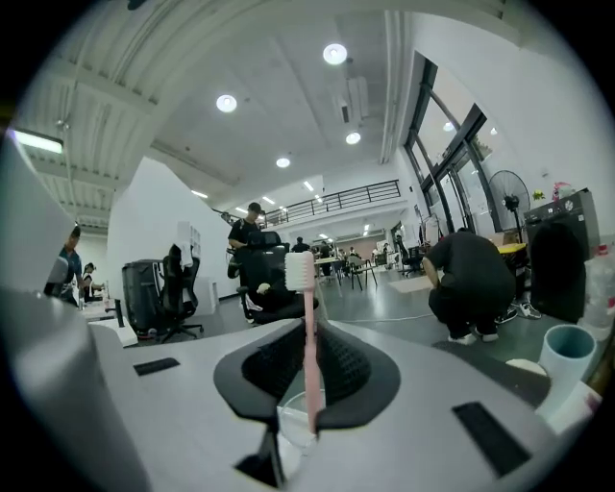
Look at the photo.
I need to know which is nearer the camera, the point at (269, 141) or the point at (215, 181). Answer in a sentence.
The point at (269, 141) is the nearer one.
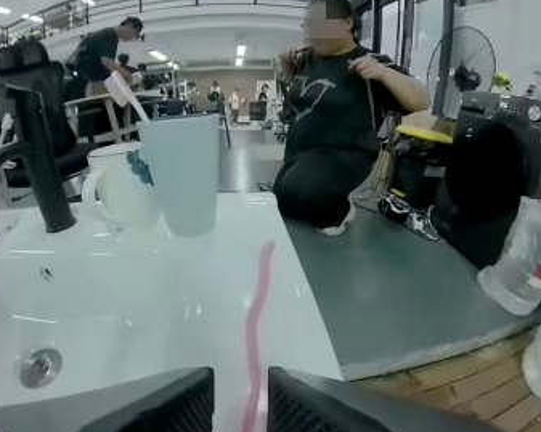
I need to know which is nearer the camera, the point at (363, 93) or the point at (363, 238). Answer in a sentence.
The point at (363, 93) is the nearer one.
